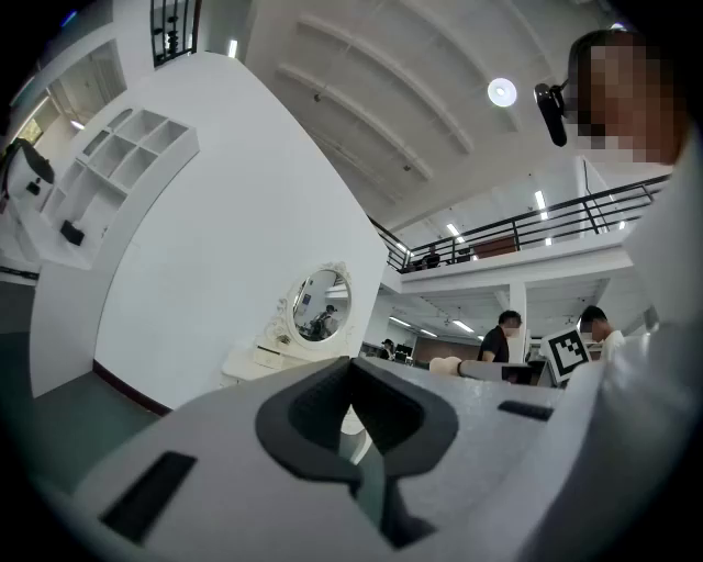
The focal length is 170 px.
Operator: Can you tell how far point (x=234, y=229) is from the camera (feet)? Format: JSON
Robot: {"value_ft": 3}
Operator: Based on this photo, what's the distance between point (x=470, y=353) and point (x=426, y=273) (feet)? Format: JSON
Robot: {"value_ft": 16}
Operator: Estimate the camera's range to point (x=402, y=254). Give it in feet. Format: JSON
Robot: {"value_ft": 17}
